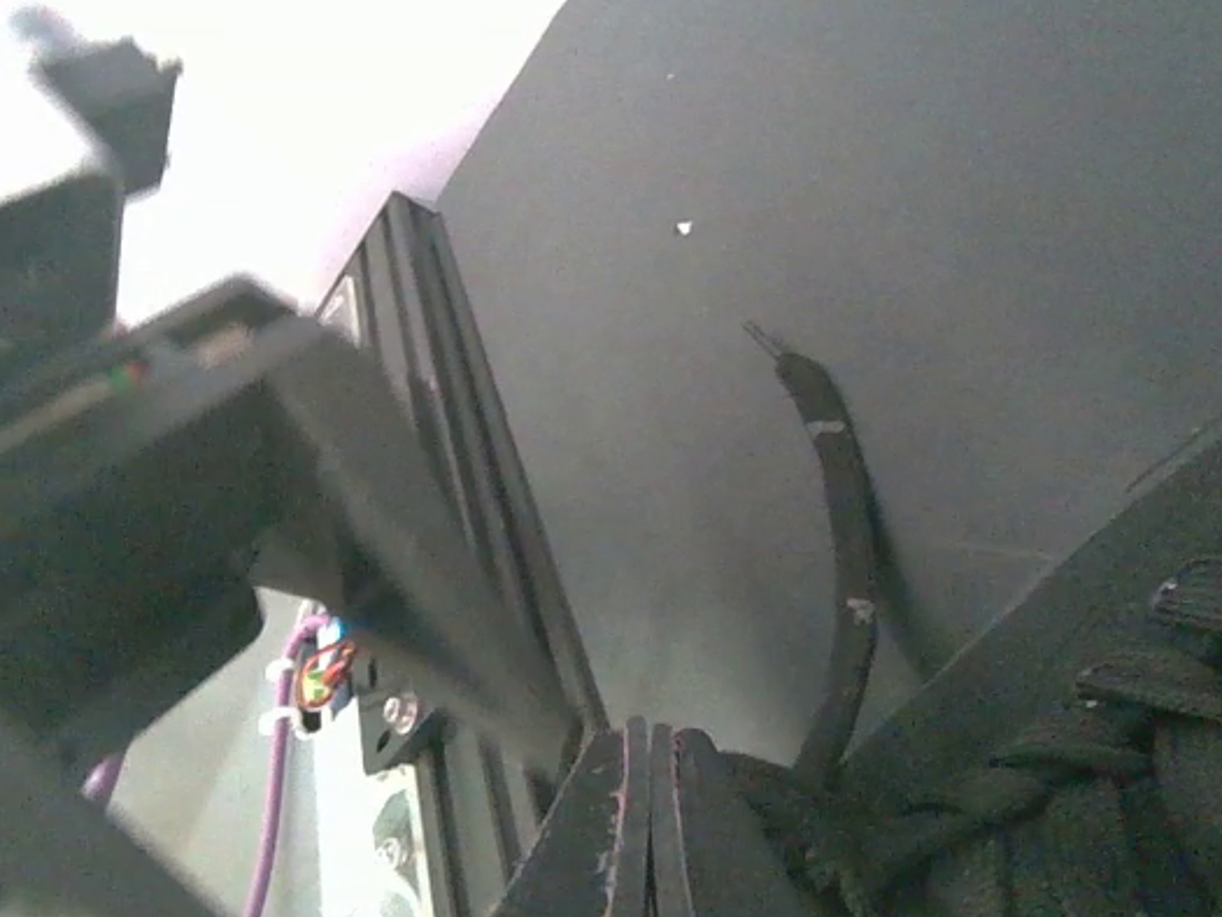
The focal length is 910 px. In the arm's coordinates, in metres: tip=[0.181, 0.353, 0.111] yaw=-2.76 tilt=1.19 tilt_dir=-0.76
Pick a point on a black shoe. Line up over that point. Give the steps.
Black shoe: pixel (1116, 815)
Spot straight below the gripper: (888, 827)
Gap right in the image ~ 0.025 m
Gap up in the image ~ -0.002 m
Image right, in the arm's axes = (cos(yaw), sin(yaw)) = (cos(-2.76), sin(-2.76)) = (-0.928, -0.372)
Image up, in the arm's axes = (-sin(yaw), cos(yaw)) = (0.372, -0.928)
Move = gap right * image right + gap up * image up = 0.025 * (-0.928, -0.372) + (-0.002) * (0.372, -0.928) = (-0.024, -0.007) m
Target = tip + move = (0.181, 0.353) + (-0.024, -0.007) = (0.157, 0.346) m
Distance to move = sqrt((-0.024)**2 + (-0.007)**2) = 0.025 m
Lined up before the move (within 0.02 m)? 0.025 >= 0.02, so no
